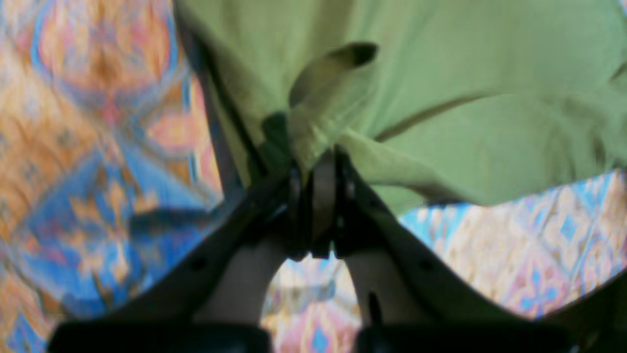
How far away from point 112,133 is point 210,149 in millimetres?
60

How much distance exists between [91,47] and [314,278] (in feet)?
0.719

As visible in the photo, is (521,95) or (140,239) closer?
(140,239)

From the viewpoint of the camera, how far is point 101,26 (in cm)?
17.3

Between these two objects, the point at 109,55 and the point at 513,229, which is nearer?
the point at 109,55

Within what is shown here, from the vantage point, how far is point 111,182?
17.0 centimetres

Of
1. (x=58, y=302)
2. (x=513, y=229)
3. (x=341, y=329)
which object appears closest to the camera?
(x=58, y=302)

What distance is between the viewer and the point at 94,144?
16.8 centimetres

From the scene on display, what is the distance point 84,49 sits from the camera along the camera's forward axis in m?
0.169

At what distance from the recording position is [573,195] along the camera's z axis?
0.280 meters

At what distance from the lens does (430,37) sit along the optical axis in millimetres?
225

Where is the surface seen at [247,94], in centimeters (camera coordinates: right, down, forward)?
(-4.7, -5.5, 17.5)

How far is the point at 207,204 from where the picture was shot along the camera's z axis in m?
0.186

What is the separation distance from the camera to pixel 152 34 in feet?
0.595

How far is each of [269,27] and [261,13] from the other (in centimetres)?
1.2

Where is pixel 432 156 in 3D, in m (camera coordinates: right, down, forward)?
(0.096, -0.019, 0.225)

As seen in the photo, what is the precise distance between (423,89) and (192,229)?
0.693 ft

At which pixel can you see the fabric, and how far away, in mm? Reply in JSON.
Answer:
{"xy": [440, 98], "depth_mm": 229}
